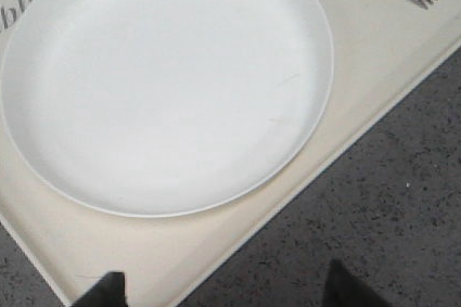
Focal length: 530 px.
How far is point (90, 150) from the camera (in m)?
0.299
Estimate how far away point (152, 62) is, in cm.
31.8
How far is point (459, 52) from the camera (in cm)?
30.6
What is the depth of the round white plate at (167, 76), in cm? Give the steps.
Physical size ≈ 18.3 cm
Edges: (0, 84), (330, 84)
Size in the image = 330 − 0 = 330 px
Depth = focal length × physical size ÷ size in the image = 530 × 18.3 ÷ 330 = 29.4 cm
